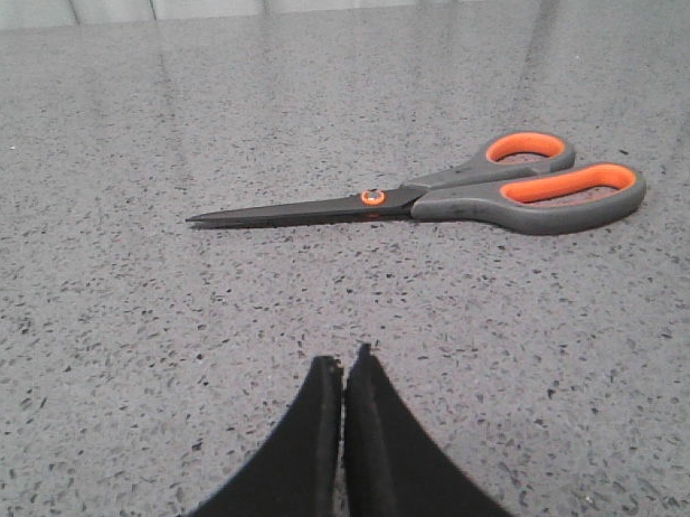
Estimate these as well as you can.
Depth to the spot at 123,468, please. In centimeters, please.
15.3 centimetres
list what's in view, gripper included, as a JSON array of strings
["scissors", "dark gripper jaws"]
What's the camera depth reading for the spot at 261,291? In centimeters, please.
21.0 centimetres
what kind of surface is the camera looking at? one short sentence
It's a grey, speckled, stone-like surface.
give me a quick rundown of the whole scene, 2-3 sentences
A pair of scissors with grey and orange handles lies closed on a speckled grey surface, blades pointing left. The dark tips of the gripper come in from the bottom of the frame. The rest of the surface is clear.
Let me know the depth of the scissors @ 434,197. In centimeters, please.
24.6 centimetres
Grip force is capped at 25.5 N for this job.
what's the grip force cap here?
25.5 N
